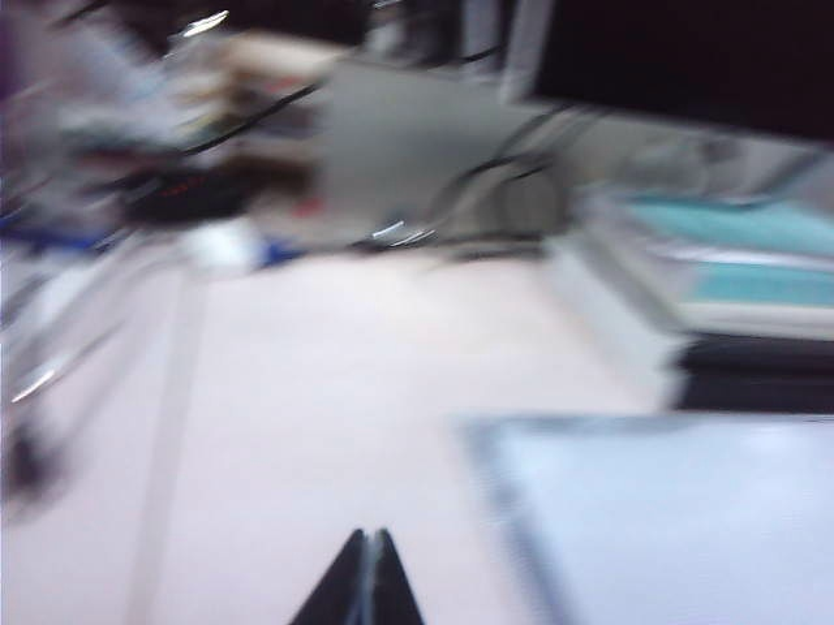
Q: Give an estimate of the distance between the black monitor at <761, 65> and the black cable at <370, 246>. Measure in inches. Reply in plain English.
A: 13.2 inches or so.
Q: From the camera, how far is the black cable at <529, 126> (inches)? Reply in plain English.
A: 22.0 inches, roughly.
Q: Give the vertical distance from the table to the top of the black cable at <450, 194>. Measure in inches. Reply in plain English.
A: Its top is 3.6 inches up.
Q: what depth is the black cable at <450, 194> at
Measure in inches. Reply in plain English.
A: The camera is 22.9 inches from the black cable at <450, 194>.
